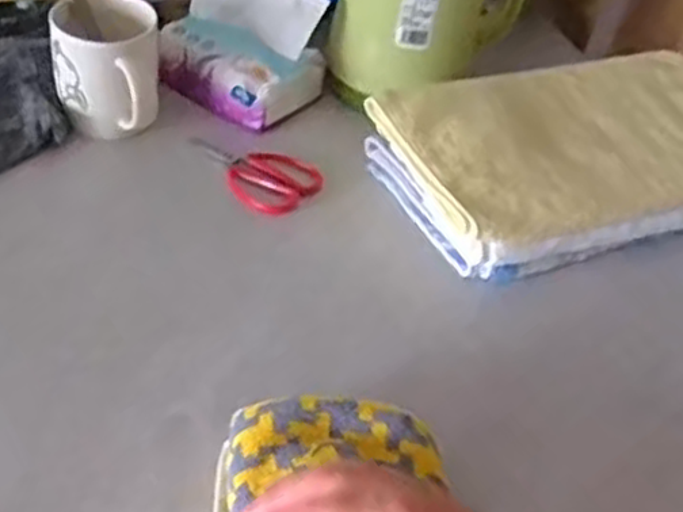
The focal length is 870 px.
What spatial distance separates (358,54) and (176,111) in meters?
0.165

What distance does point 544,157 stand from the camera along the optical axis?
69.9 cm

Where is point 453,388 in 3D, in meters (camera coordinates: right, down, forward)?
(0.075, 0.089, 0.597)

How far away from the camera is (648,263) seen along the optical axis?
2.245 ft

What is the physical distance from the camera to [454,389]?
596 mm

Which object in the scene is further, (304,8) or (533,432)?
(304,8)

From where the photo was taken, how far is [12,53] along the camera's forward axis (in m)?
0.763

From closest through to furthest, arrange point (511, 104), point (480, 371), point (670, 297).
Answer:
1. point (480, 371)
2. point (670, 297)
3. point (511, 104)

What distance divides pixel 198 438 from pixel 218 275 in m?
0.144

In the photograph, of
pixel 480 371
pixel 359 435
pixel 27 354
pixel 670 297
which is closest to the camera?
pixel 359 435

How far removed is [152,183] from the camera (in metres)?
0.698

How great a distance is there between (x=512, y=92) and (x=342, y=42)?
0.498 ft

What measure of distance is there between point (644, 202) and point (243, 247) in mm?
305

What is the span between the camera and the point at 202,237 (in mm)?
664

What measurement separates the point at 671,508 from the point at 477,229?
0.716 ft

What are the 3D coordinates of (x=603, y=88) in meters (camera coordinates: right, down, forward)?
(0.222, -0.142, 0.787)

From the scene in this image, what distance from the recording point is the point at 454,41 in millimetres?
773

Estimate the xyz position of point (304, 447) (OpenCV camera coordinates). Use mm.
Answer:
(-21, 107, 482)

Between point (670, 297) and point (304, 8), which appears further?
point (304, 8)

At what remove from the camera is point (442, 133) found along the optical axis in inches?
27.07

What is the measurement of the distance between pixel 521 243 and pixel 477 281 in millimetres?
46

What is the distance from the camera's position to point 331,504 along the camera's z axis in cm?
39.1
